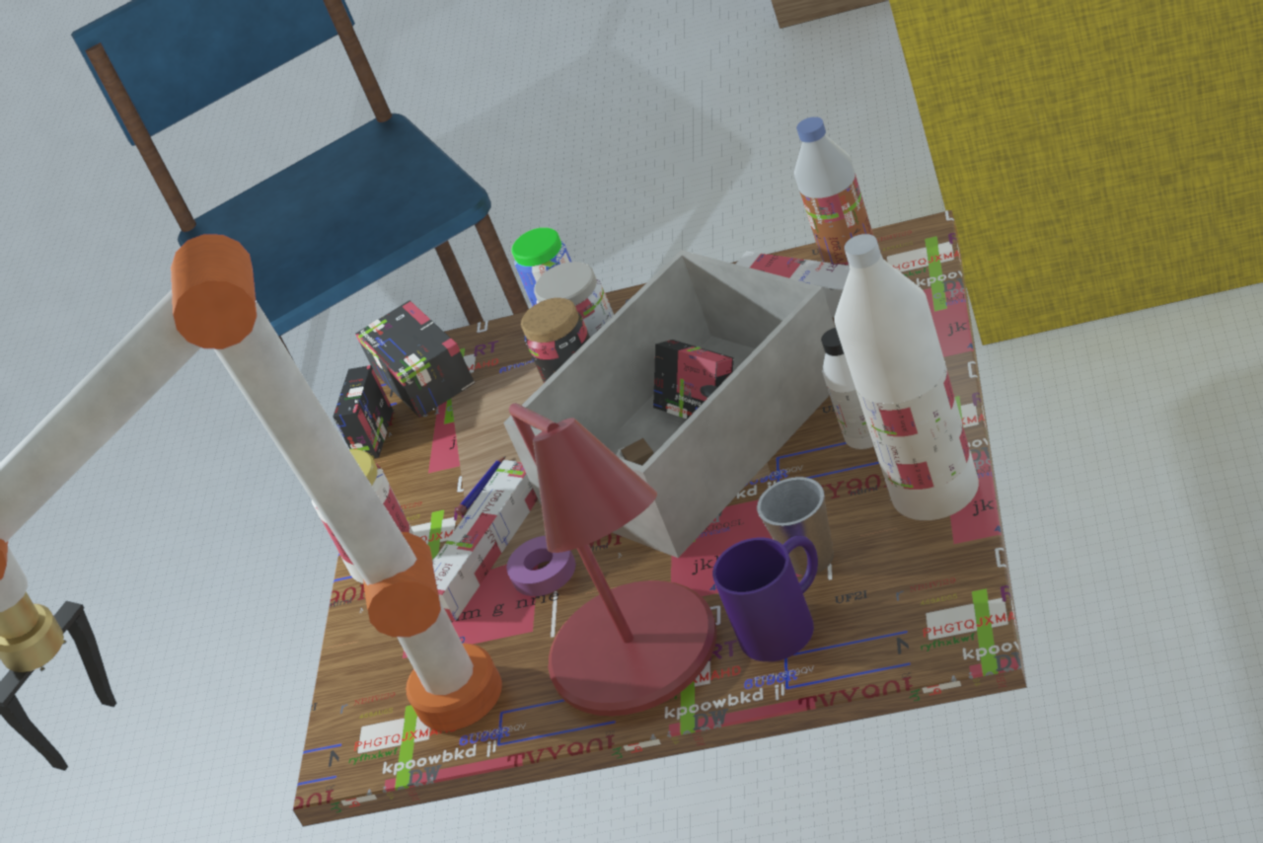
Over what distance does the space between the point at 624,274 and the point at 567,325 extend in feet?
5.498

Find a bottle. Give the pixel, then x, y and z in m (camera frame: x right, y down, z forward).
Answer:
[904,387], at (0.255, -0.032, 2.092)

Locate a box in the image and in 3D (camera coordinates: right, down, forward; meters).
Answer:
(686,376), at (0.059, -0.048, 2.395)

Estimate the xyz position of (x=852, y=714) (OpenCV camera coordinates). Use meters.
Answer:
(0.203, 0.270, 2.065)

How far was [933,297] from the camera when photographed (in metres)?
2.461

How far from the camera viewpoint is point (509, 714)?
7.139 feet

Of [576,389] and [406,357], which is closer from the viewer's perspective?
[576,389]

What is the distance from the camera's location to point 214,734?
347.4cm

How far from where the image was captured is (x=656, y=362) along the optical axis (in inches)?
95.36

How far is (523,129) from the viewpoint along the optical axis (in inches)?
179.86

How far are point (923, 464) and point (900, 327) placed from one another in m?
0.164

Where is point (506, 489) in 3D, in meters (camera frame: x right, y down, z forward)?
(-0.132, 0.072, 2.373)

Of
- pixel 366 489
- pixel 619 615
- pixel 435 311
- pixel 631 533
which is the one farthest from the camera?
pixel 435 311

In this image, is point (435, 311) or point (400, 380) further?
point (435, 311)

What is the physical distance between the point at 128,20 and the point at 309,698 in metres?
1.102

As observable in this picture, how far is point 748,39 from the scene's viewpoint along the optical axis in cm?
456.3

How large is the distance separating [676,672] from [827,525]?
207 millimetres

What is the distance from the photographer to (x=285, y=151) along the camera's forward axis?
4806 mm

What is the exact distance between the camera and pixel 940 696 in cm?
204.7
